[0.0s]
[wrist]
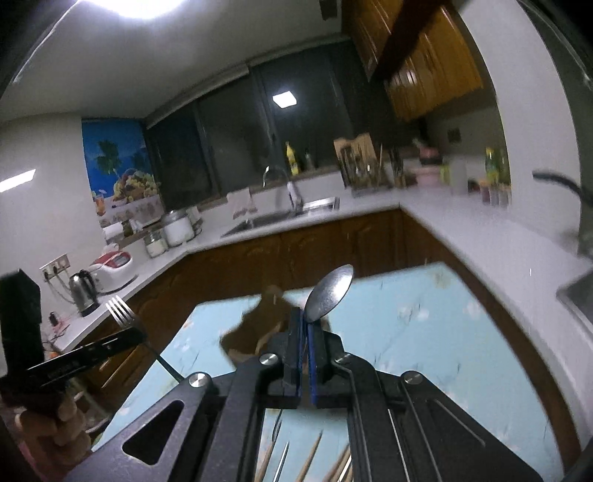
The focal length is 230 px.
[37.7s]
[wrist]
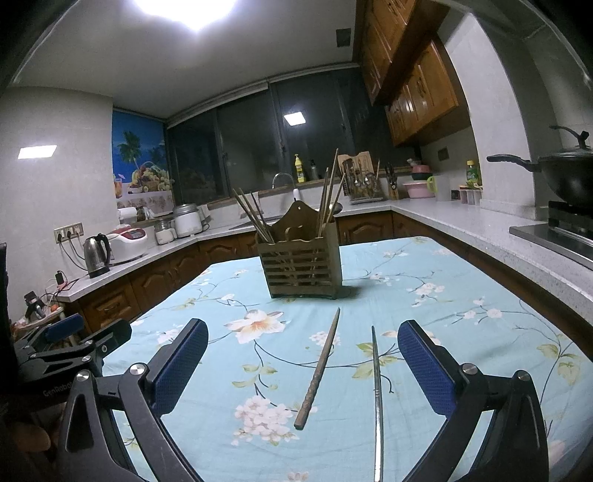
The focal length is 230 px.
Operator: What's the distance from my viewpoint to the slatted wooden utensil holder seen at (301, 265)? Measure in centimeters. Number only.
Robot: 42
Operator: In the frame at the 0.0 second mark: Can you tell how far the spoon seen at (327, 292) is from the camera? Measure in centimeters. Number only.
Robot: 11
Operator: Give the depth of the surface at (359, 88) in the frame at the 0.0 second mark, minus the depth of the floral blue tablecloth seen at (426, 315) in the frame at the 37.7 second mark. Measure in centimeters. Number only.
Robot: 121
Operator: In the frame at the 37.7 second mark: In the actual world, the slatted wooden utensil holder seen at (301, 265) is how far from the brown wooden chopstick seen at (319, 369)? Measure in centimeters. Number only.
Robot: 22
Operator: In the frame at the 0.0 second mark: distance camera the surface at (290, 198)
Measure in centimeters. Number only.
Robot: 167
